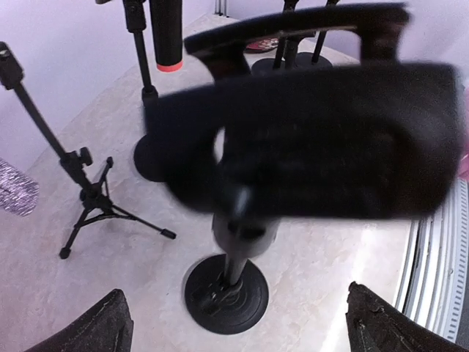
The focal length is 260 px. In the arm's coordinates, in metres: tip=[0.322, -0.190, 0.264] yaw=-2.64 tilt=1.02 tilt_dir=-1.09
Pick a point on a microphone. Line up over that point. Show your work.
Microphone: pixel (18, 188)
Where the gripper would land: (231, 318)
Offset right in the picture: about -0.177 m
Offset up in the picture: about 0.073 m
Picture right, in the arm's axes = (cos(yaw), sin(yaw)) = (cos(-2.64), sin(-2.64)) = (-0.877, -0.481)
Picture up, in the arm's axes = (-sin(yaw), cos(yaw)) = (0.481, -0.877)
Move = offset right * picture right + offset up * picture up = -0.177 * (-0.877, -0.481) + 0.073 * (0.481, -0.877) = (0.190, 0.021) m
Target = tip + move = (0.322, -0.190) + (0.190, 0.021) = (0.512, -0.169) m
Length of the move = sqrt(0.190^2 + 0.021^2) = 0.191 m
Already lined up (within 0.02 m)? 0.191 >= 0.02, so no
